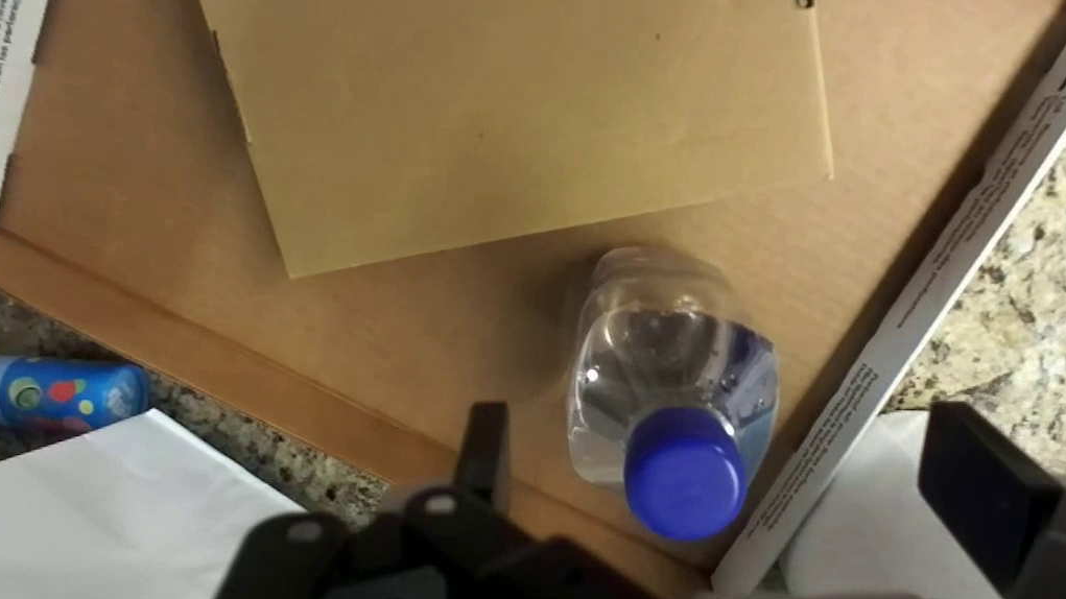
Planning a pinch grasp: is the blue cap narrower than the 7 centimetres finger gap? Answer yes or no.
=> yes
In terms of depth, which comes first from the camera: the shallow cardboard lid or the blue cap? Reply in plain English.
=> Of the shallow cardboard lid and the blue cap, the camera is closer to the blue cap.
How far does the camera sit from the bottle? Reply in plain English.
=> The bottle has a depth from the camera of 22.3 centimetres.
